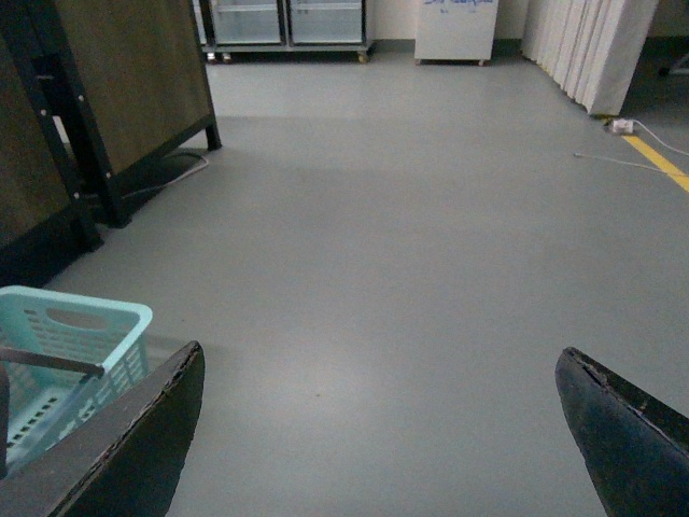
Comparing the point at (186, 449) with the point at (92, 241), the nearer to the camera is the point at (186, 449).
Of the point at (101, 425) and the point at (315, 392), the one sitting further away is the point at (315, 392).
The real-world distance between the point at (315, 392) and the point at (126, 467) is approximately 683 mm.
The camera sees the point at (155, 487) at a depth of 79 mm.
The camera's distance to the point at (310, 388) is greater than its distance to the point at (126, 467) by 664 mm.
The distance separating the point at (310, 388) and the point at (92, 241) is roughly 765 mm.
